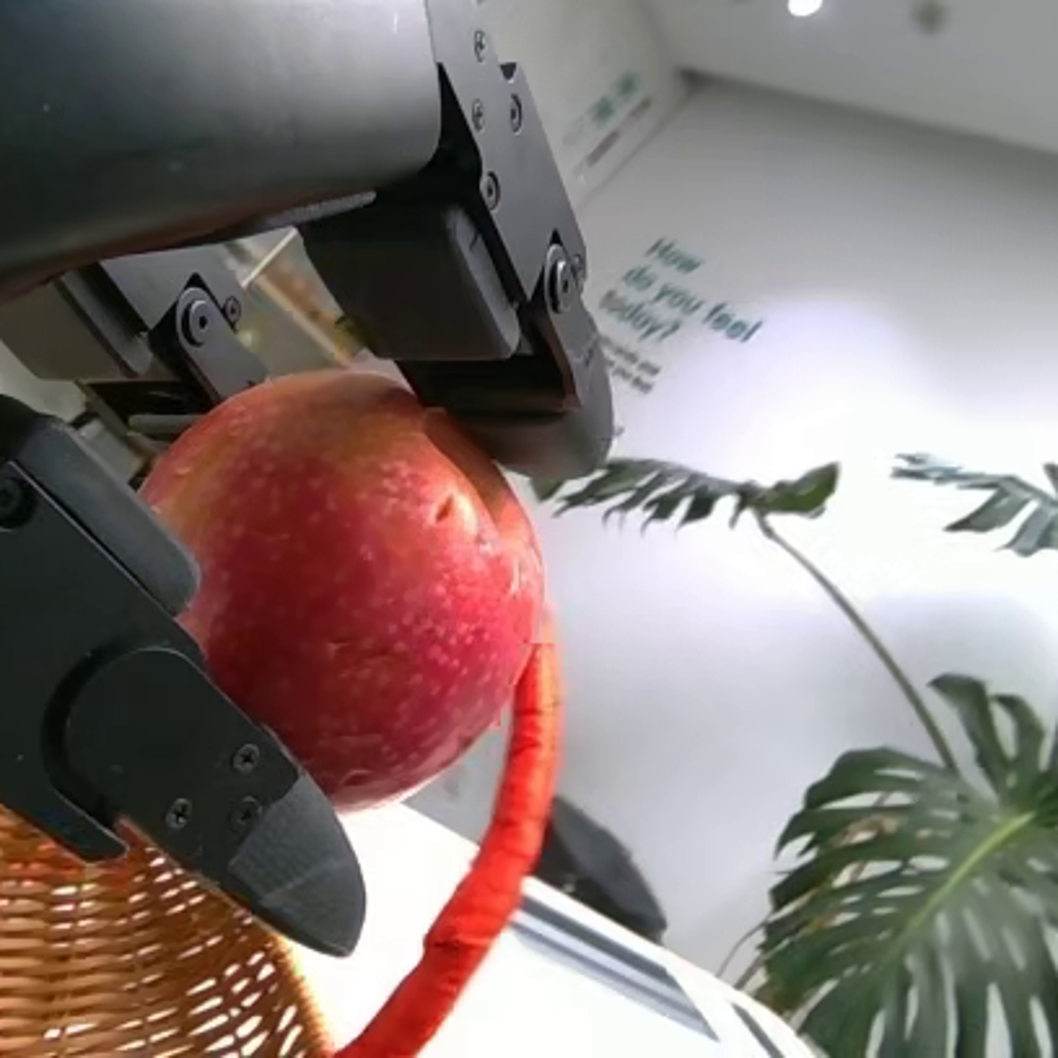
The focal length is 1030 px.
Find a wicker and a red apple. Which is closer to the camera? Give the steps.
Wicker: at (68, 955), depth ≈ 27.7 cm
Red apple: at (361, 615), depth ≈ 13.9 cm
Depths: 13.9 < 27.7
Closer to the camera: red apple
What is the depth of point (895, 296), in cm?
311.4
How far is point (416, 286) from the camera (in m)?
0.14
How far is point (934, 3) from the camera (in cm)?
293.0
